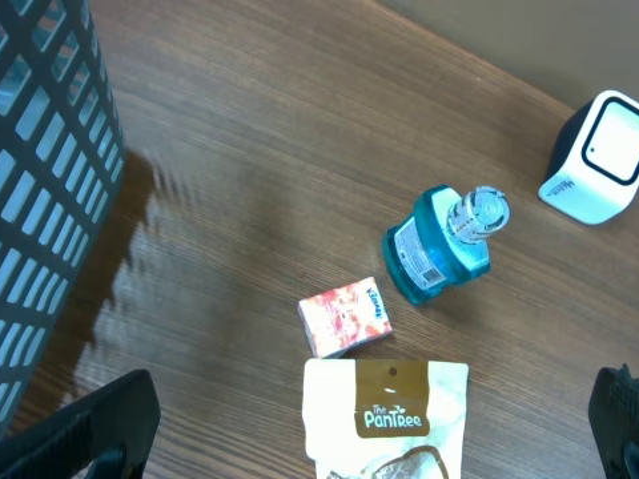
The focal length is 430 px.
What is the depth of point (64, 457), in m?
0.068
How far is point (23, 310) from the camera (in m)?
0.260
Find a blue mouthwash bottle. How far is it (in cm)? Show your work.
Location: (435, 245)
Edge pixels: (427, 192), (468, 281)
Size in pixels = sqrt((468 - 427)^2 + (281 - 192)^2) = 98 px
Real size: about 7.3 cm
Depth = focal length * real size / size in pixels = 430 * 7.3 / 98 = 32.0 cm
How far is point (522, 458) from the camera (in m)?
0.415
